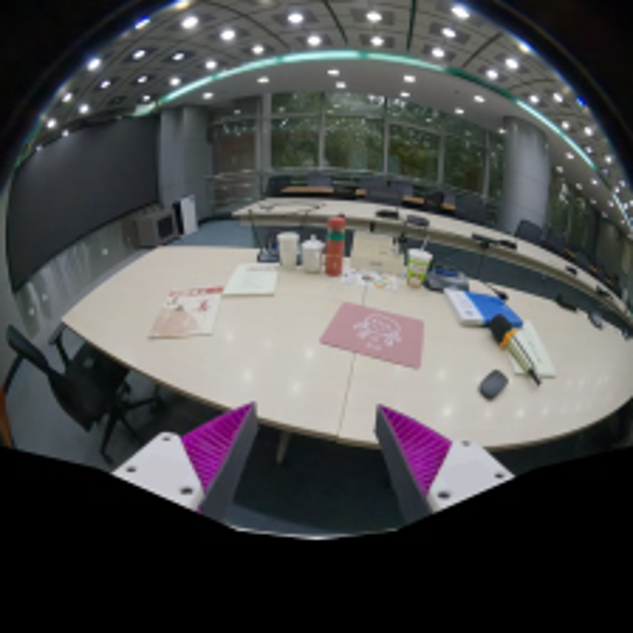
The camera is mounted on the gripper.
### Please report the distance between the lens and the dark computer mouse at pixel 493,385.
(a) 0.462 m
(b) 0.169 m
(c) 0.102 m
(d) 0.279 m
(a)

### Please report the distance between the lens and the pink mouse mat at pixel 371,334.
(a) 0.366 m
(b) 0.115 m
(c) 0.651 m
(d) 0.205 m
(c)

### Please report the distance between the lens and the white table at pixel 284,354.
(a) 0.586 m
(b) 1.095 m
(a)

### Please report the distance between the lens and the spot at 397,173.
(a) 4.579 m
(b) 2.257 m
(a)

